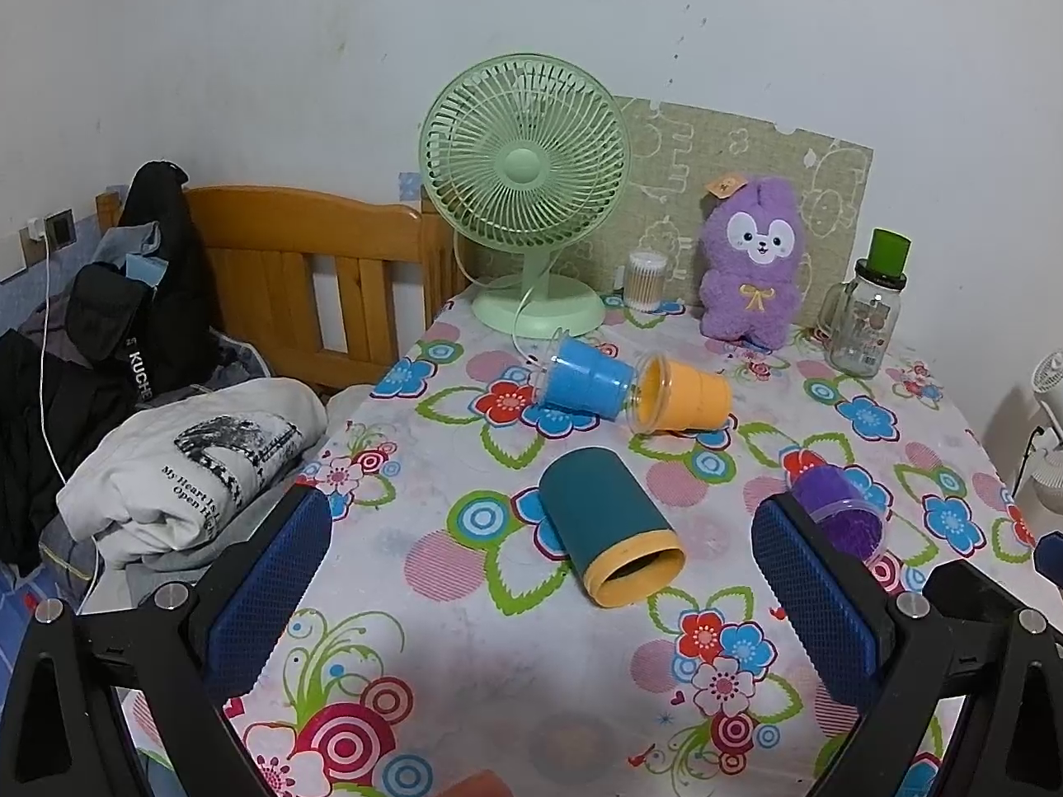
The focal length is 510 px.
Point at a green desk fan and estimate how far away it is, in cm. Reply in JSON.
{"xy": [522, 146], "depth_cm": 46.4}
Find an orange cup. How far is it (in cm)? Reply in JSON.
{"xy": [673, 395], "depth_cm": 42.3}
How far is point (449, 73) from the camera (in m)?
0.637
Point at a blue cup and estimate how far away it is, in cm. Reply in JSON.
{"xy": [581, 380], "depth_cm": 45.2}
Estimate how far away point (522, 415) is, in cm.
47.4
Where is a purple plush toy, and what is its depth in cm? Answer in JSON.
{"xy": [750, 239], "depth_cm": 58.9}
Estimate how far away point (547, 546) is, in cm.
34.0
